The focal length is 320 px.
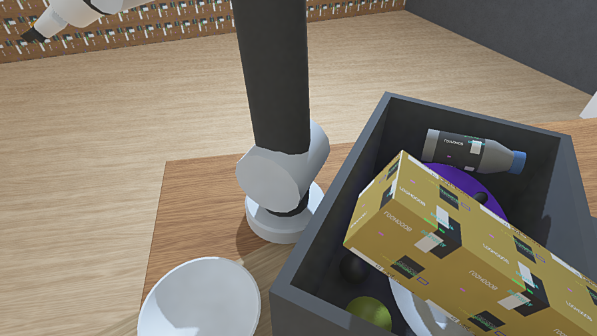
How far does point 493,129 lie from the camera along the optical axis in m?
0.470

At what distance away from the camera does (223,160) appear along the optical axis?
646 millimetres

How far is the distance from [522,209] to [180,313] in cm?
51.3

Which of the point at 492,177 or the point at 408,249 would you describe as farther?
the point at 492,177

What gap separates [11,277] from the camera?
118.4 cm

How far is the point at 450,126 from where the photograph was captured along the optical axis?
49.6 centimetres

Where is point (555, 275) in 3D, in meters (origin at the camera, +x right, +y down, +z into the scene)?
(0.203, 0.084, 0.253)

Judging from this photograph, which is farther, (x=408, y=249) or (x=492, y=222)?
(x=492, y=222)

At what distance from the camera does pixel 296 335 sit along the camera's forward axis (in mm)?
301

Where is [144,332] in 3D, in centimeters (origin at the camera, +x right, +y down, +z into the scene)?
(-17.6, 18.8, 36.7)

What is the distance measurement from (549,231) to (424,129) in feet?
0.712

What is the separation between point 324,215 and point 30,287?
53.06 inches

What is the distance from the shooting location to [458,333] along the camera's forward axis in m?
0.342

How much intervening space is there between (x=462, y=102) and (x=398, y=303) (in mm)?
2199

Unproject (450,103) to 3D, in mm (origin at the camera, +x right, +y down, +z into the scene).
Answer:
(1032, -440, 2173)

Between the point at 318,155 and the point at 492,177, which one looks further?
the point at 492,177

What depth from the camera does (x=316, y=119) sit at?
1.991m

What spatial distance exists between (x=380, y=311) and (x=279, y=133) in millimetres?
238

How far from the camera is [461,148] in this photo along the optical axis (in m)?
0.433

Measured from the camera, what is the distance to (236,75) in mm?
2404

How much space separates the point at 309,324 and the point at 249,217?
25.0cm

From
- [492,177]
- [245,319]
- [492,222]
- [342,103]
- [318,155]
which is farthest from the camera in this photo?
[342,103]

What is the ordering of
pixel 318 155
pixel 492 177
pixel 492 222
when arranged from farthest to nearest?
pixel 492 177, pixel 318 155, pixel 492 222
